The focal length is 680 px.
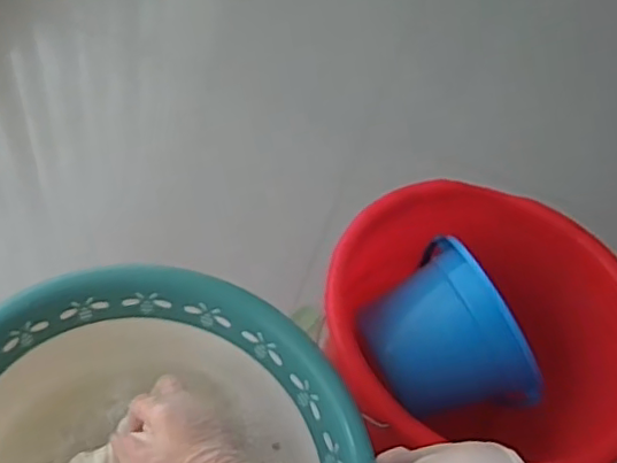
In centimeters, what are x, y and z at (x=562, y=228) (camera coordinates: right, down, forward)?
(26.9, 0.0, 81.0)

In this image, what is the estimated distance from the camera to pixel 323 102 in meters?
2.57

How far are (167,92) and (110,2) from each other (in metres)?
0.64

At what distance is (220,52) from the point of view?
254.1cm

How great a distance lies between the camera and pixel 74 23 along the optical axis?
174.8cm

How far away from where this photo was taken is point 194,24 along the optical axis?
2.46 m

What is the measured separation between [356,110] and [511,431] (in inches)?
74.58

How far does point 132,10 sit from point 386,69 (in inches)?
36.20

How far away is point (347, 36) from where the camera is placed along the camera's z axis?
8.215ft

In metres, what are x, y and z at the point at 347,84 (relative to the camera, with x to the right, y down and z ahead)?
(0.115, -0.516, 2.532)

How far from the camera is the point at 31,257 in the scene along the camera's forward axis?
2.01 m

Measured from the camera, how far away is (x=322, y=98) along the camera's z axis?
100.92 inches

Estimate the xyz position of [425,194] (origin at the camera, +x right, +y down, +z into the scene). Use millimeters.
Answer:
(121, -37, 786)

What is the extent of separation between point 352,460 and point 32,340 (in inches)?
11.53

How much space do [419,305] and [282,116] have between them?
189.4 centimetres

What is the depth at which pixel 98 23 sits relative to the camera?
185.3cm

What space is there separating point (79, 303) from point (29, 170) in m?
1.41

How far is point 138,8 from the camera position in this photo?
2003mm
